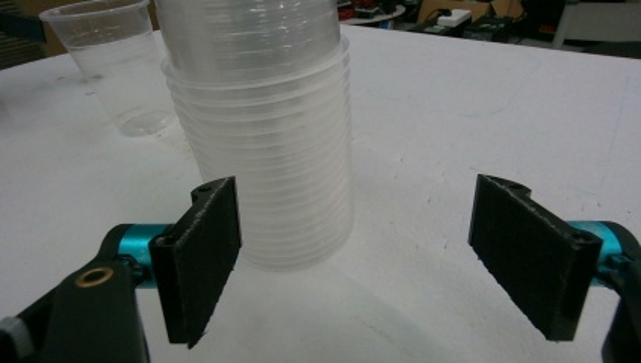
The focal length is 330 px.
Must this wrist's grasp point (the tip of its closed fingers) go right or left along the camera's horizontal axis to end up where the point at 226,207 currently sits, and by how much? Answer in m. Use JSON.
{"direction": "left", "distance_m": 0.035}

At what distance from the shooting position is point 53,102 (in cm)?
34.6

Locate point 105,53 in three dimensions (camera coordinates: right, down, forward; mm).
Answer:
(-153, -91, 232)

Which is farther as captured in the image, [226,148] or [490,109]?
[490,109]

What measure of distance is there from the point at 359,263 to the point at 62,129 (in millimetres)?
298

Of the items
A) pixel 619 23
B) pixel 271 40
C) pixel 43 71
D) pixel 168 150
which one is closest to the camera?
pixel 271 40

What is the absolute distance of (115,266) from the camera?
0.06 metres

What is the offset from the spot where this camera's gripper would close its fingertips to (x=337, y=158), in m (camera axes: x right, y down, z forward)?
(-0.001, -0.016, 0.025)

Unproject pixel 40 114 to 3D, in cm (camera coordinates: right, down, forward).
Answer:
(-27.7, -6.6, 32.3)

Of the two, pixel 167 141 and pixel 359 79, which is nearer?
pixel 167 141

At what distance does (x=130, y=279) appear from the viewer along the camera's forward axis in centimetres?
6.0

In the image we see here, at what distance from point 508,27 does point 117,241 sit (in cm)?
194.5

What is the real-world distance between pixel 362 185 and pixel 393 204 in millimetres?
24

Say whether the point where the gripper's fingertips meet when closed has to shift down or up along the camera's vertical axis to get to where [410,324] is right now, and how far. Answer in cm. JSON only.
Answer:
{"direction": "down", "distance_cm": 4.9}

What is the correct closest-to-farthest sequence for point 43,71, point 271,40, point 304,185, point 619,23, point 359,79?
point 271,40
point 304,185
point 359,79
point 43,71
point 619,23

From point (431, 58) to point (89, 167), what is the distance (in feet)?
1.11

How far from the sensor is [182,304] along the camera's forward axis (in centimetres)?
6.8

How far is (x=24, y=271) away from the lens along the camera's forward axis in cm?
16.4

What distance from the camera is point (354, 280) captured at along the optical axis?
5.73 inches

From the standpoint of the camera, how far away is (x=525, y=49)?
36.0cm

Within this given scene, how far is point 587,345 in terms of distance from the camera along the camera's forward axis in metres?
0.12

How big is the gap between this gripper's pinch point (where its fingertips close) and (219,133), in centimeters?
5.1

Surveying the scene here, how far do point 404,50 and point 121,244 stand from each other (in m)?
0.38

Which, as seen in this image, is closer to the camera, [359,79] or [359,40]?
[359,79]

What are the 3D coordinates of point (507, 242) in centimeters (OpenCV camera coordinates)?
(4.9, 1.6, 8.5)

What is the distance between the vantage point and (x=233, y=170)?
4.94 inches

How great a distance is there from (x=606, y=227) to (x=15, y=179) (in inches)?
12.77
